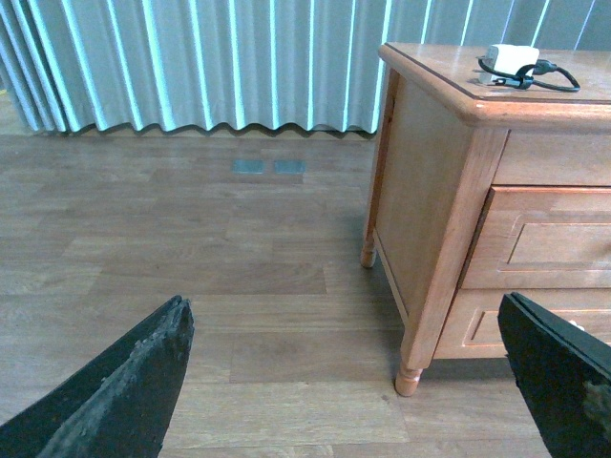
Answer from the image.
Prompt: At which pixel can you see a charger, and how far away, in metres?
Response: (512, 59), 0.43 m

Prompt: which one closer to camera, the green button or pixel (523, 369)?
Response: I can't spot any green button.

